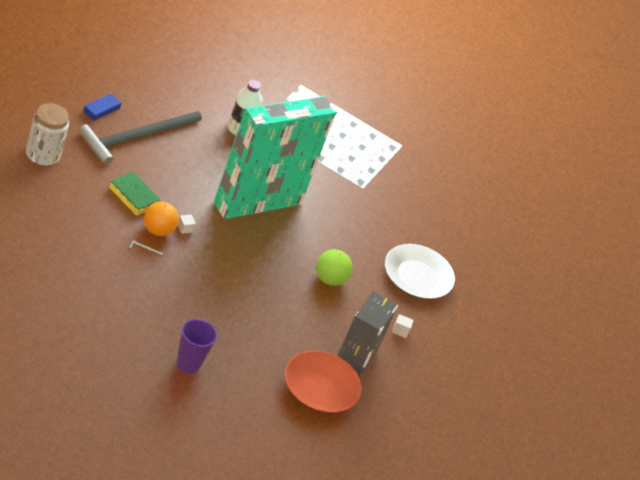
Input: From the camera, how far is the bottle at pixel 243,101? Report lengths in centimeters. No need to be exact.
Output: 461 centimetres
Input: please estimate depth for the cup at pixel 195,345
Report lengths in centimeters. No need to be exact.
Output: 403 centimetres
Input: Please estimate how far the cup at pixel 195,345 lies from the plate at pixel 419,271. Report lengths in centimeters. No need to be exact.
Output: 70 centimetres
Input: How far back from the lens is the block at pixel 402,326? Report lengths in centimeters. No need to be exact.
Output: 434 centimetres
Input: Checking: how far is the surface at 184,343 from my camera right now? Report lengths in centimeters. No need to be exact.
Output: 404 centimetres
